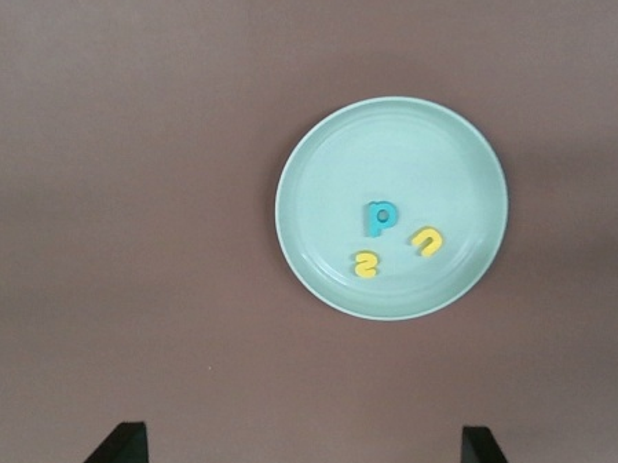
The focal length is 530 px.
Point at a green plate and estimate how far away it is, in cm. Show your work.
Location: (391, 168)
Edges: (275, 208), (507, 208)
Apparent size = 507 − 275 = 232 px
Physical size ≈ 19.8 cm
Depth = focal length × physical size / apparent size = 530 × 19.8 / 232 = 45.2 cm
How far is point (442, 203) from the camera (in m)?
0.474
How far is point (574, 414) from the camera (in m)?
0.553
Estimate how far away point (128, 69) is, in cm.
44.0
